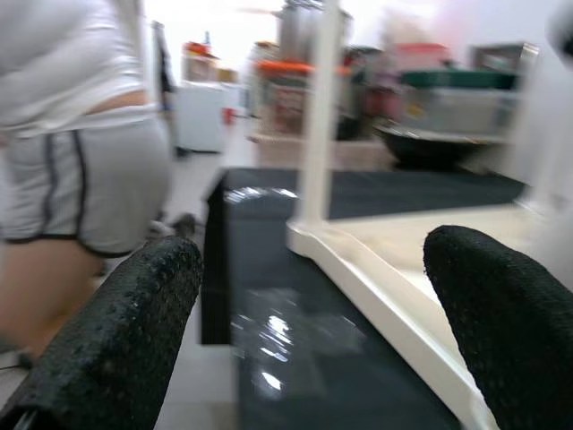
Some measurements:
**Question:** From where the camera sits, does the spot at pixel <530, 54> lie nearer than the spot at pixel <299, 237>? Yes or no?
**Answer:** No

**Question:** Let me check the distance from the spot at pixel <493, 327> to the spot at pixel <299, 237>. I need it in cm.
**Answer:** About 45.8 cm

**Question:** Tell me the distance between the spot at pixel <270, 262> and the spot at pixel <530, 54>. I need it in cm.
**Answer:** About 108.6 cm

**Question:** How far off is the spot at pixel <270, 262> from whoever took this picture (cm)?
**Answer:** About 51.0 cm

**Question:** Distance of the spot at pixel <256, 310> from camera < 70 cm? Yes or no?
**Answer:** Yes

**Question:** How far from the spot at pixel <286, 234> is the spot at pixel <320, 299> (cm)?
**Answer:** About 18.9 cm

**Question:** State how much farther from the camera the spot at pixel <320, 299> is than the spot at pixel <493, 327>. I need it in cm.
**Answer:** About 35.9 cm

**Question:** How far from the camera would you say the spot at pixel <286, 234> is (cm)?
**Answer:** About 60.3 cm

